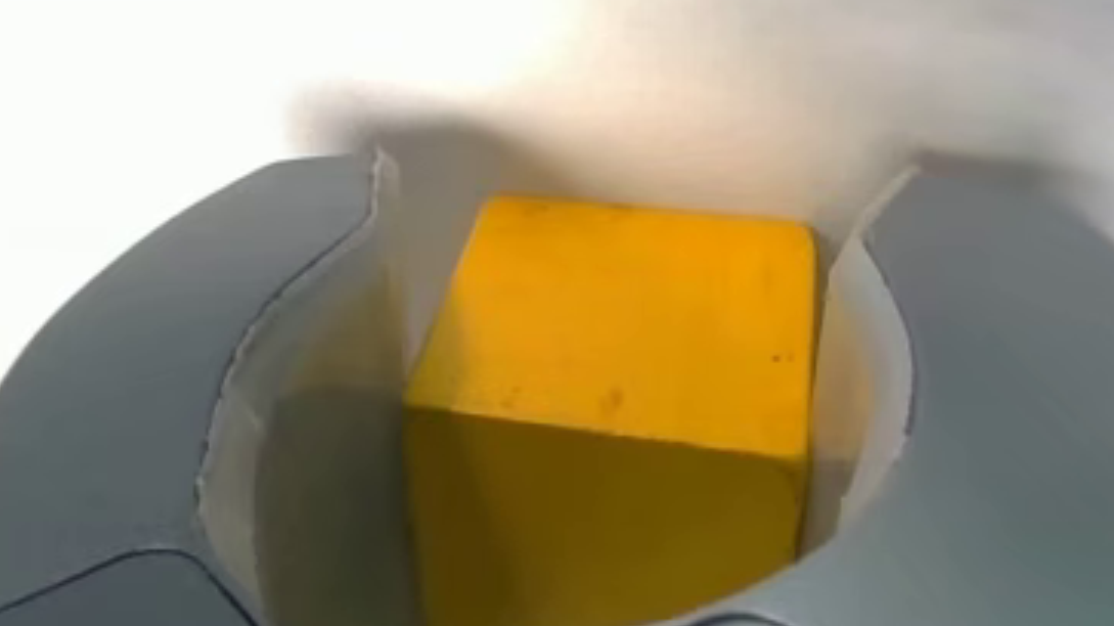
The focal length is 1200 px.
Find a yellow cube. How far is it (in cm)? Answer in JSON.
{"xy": [609, 391], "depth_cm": 11.8}
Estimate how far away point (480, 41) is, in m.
0.139
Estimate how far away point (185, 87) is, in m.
0.155
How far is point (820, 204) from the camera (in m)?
0.138
